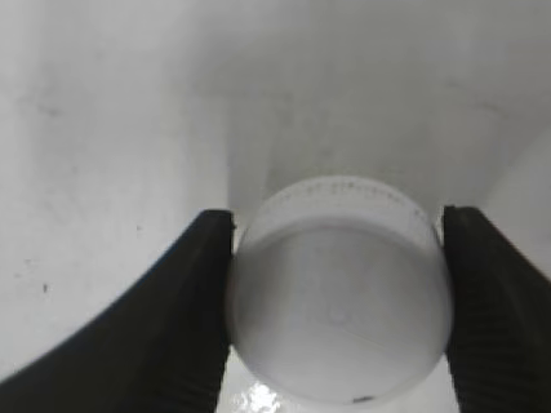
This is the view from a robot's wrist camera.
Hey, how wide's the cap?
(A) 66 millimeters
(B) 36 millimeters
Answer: (B) 36 millimeters
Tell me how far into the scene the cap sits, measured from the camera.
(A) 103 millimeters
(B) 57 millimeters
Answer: (A) 103 millimeters
